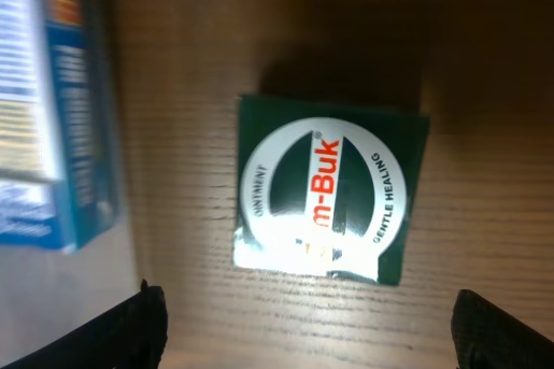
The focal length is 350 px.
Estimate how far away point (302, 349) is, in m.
0.17
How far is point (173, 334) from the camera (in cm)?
18.1
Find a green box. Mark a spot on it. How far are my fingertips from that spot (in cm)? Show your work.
Where the fingertips would meet: at (308, 317), depth ≈ 9.5 cm
Green box: at (329, 156), depth ≈ 11.4 cm
Ahead = object depth - fingertip depth = 11.4 - 9.5 = 1.9 cm
Right of the fingertips ≈ 0.7 cm
Down from the fingertips ≈ -4.5 cm
Distance = √(ahead² + right² + down²) = √(1.9² + 0.7² + (-4.5)²) = 4.9 cm
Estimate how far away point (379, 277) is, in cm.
12.6
